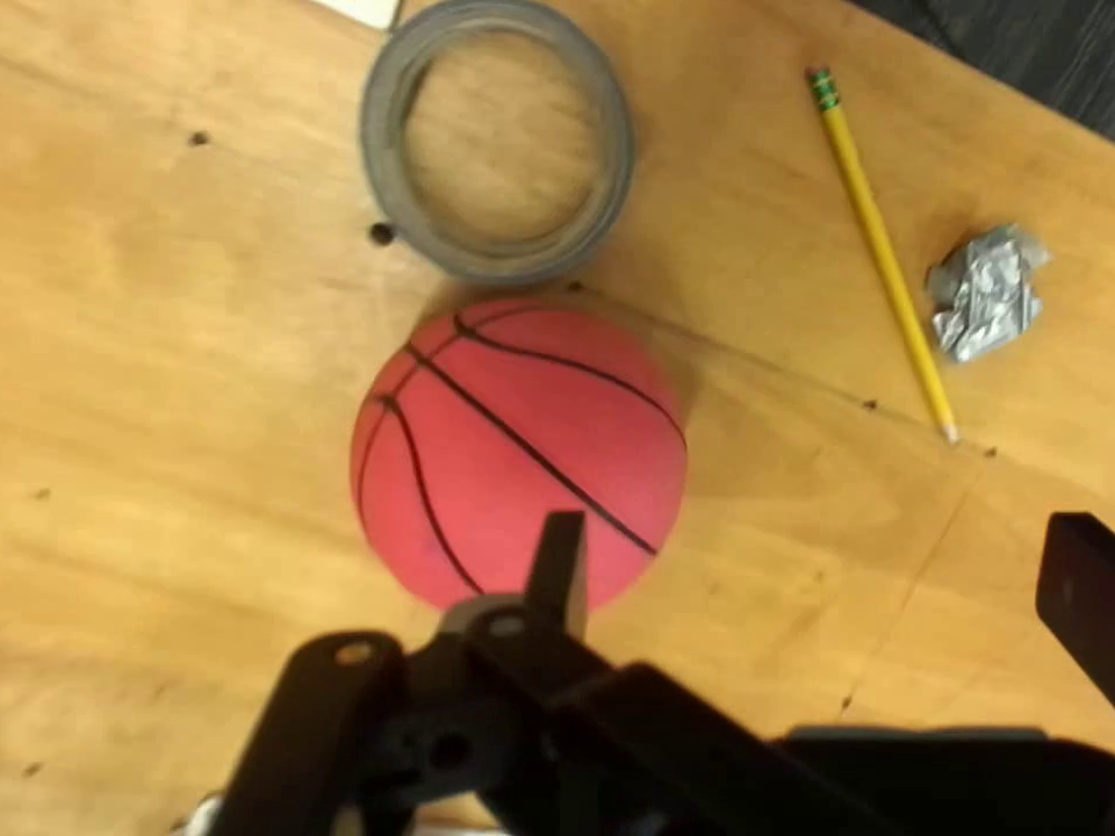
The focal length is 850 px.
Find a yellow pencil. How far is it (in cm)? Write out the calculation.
Pixel: (885, 250)
Endpoints: (816, 68), (951, 441)
Apparent size = √((951 - 816)² + (441 - 68)²) = 397 px
True size ≈ 17.7 cm
Depth = focal length × true size / apparent size = 850 × 17.7 / 397 = 37.9 cm
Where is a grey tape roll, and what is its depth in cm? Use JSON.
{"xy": [383, 151], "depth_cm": 28.0}
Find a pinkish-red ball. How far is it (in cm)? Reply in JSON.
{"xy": [525, 453], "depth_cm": 28.0}
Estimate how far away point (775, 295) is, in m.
0.365
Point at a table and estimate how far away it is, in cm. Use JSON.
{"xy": [178, 465], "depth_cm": 35.4}
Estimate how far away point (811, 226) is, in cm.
35.7
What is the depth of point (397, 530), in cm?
28.8
